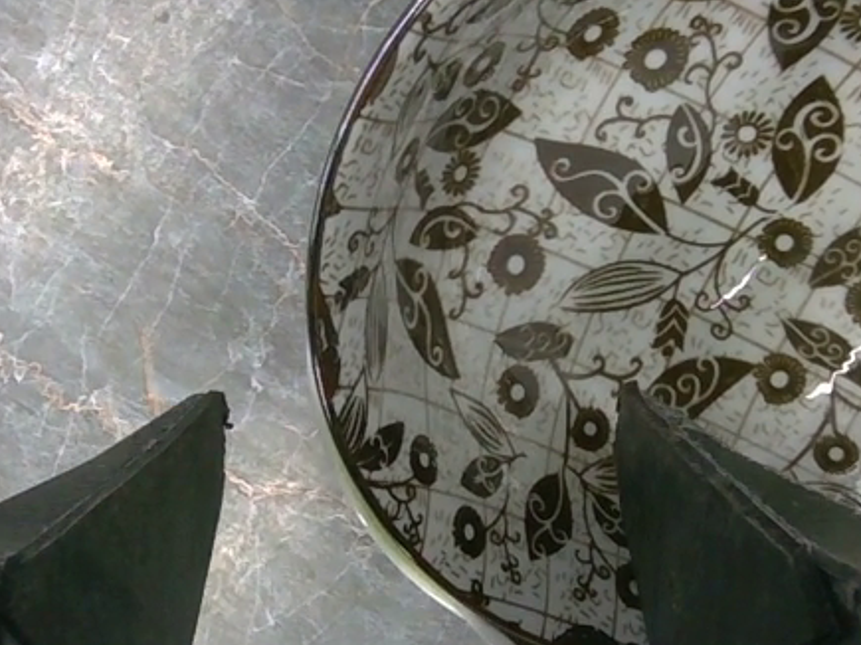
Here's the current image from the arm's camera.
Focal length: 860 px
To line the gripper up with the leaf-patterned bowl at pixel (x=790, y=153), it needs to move 0.063 metres right.
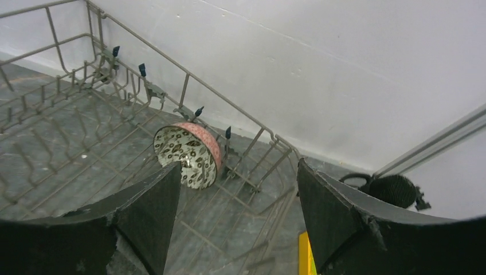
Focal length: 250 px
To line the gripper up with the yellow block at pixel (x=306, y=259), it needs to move 0.113 metres right.
